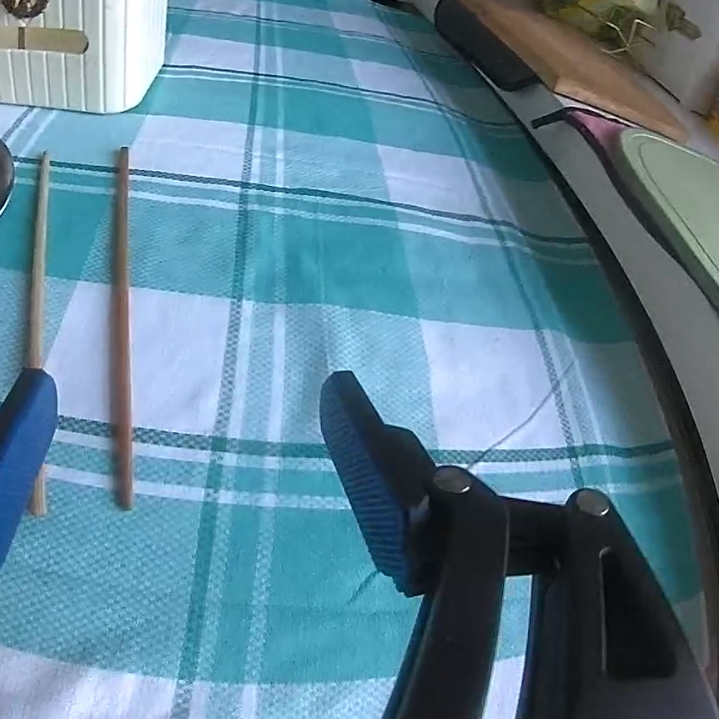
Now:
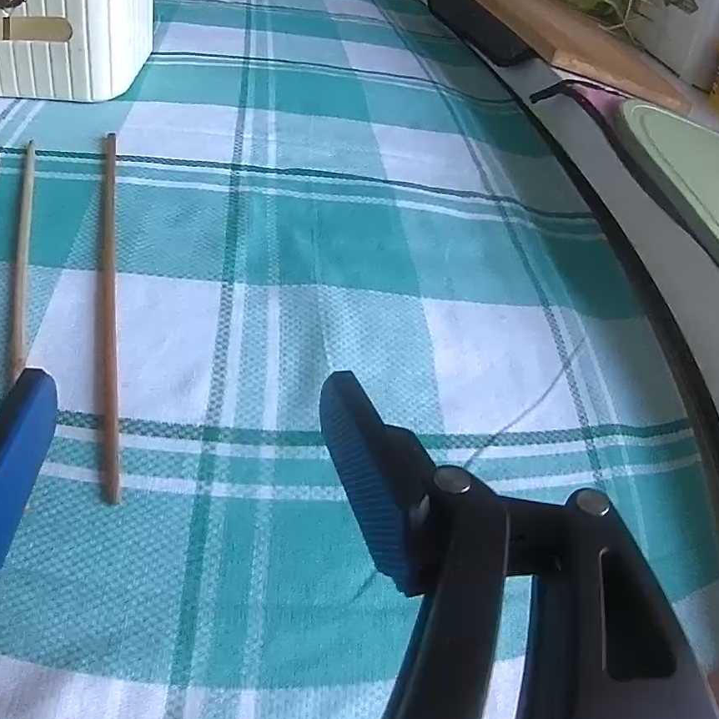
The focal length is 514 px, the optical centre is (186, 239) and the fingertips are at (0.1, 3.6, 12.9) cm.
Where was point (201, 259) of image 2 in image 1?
[211, 276]
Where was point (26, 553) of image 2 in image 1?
[43, 554]
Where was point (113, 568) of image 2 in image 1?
[126, 569]
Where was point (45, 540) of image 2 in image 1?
[62, 542]
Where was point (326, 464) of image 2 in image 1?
[327, 474]
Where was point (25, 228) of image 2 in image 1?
[41, 240]
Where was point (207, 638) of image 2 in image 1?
[213, 636]
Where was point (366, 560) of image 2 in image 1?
[364, 564]
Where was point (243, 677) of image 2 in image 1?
[246, 673]
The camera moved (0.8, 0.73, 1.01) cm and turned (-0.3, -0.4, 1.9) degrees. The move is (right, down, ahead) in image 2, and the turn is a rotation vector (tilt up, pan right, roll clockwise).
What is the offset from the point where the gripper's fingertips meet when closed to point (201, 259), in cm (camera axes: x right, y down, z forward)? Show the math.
Match in image 1: (211, 276)
Lens distortion: small
With the camera's turn undone = (211, 276) rotated by (0.3, 0.4, -1.9) degrees = (216, 272)
Disparity in x = 216 - 201 = 15 px
Pixels from centre = 216 - 186 = 30 px
Depth = (focal length * move right - pixels from centre * move ahead) / disparity = (514 * 0.8 - 30 * 1.01) / 15 = (411.2 - 30.3) / 15 = 380.9 / 15 = 25.4 cm
Right of the camera = (x - centre x) * depth / focal length = (201 - 186) * 25.4 / 514 = 0.7 cm
Down from the camera = (y - centre y) * depth / focal length = (259 - 239) * 25.4 / 514 = 1.0 cm
Offset = (right, down, depth) - fingertips = (0.7, 1.0, 25.4) - (0.1, 3.6, 12.9) = (0.6, -2.6, 12.5) cm
Would the fingertips close on that exact spot? no
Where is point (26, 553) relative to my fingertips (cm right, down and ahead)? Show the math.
Match in image 1: (43, 554)
Lens distortion: too large to triangulate
Depth by eye: about 14.4 cm
Right of the camera: about -5.4 cm
Down from the camera: about 10.6 cm
Offset = (right, down, depth) - fingertips = (-5.4, 10.6, 14.4) - (0.1, 3.6, 12.9) = (-5.5, 7.0, 1.5) cm
Would the fingertips close on that exact spot? no
